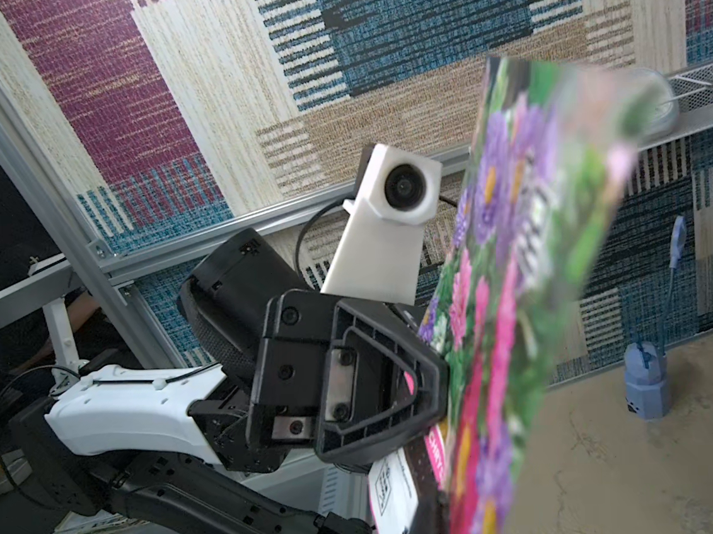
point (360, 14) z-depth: 55 centimetres
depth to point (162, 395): 36 centimetres
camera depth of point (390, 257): 21 centimetres
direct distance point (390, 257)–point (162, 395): 24 centimetres
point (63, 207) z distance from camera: 67 centimetres
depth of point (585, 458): 53 centimetres
